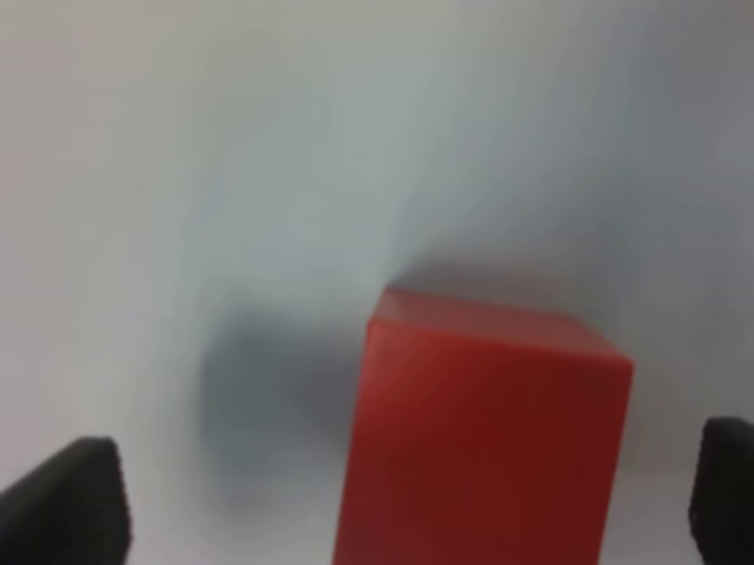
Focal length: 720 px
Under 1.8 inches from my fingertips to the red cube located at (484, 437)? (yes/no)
Yes
